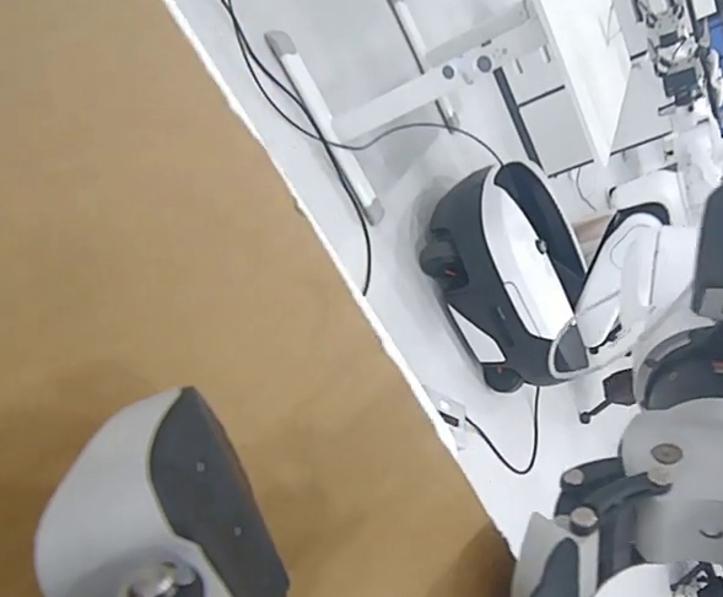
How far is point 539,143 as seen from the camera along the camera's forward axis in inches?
114.66

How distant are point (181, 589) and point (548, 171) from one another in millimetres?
3056

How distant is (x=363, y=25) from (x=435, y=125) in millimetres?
380

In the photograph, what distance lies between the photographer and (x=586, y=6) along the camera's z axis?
4.908 feet

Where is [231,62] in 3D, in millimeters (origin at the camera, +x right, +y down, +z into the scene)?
(-281, -522, 1502)

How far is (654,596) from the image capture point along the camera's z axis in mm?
2825

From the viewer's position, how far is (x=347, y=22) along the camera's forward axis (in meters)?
1.952

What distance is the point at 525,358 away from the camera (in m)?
1.801

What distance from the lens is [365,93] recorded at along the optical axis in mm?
1911

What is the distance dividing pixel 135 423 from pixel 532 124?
3025mm

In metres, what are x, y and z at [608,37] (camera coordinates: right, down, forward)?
(0.677, -0.734, 1.649)

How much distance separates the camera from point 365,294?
1.673 metres

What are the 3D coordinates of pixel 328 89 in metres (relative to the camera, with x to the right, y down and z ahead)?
(-0.082, -0.569, 1.780)

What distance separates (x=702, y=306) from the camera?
0.158 meters

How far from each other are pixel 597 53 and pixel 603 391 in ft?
5.361

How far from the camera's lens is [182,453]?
0.101 meters
